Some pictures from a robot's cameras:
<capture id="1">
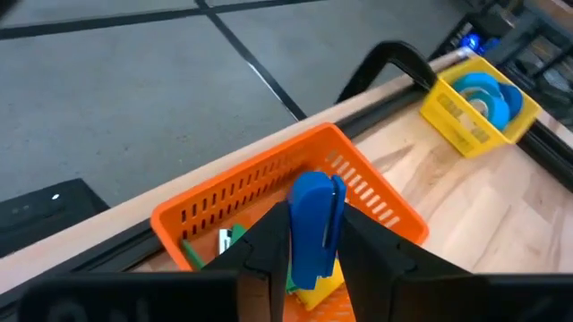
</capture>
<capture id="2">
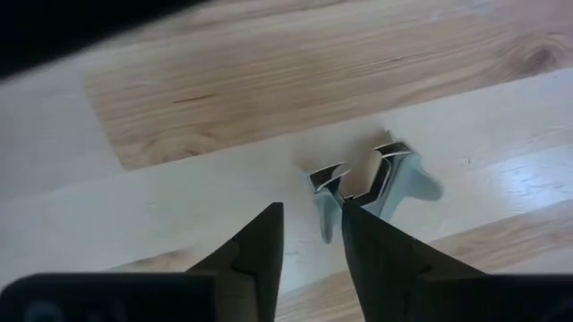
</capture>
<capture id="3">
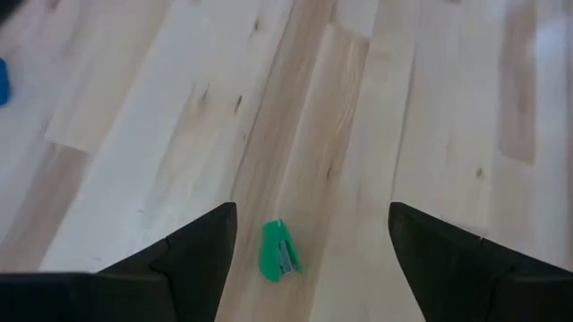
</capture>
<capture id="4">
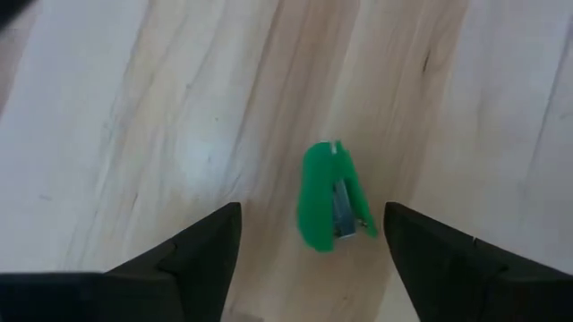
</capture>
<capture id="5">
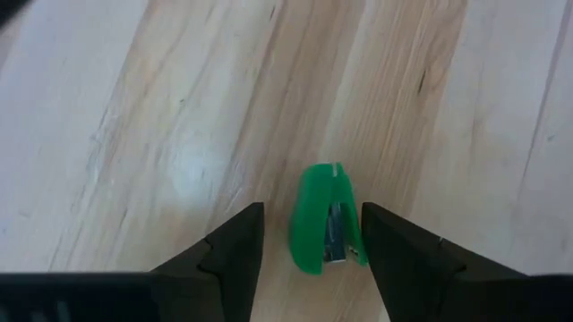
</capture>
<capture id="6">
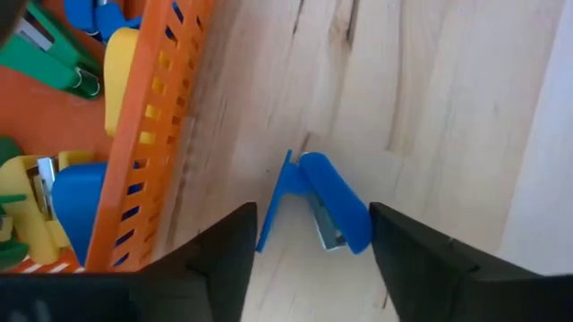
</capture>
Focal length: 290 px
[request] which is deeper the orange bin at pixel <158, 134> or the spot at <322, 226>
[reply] The spot at <322, 226>.
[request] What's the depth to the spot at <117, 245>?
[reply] 74 mm.
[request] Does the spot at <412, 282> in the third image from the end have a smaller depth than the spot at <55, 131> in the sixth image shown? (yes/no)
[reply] Yes.
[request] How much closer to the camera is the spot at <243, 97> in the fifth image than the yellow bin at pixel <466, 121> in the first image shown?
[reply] 226 mm.
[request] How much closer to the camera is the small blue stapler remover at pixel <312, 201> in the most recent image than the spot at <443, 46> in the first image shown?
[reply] 1933 mm.
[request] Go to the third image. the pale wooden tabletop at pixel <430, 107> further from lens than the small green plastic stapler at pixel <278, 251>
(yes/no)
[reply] Yes.
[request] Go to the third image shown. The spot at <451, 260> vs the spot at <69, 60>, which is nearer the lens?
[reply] The spot at <451, 260>.
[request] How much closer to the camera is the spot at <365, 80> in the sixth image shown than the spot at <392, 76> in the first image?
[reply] 355 mm.
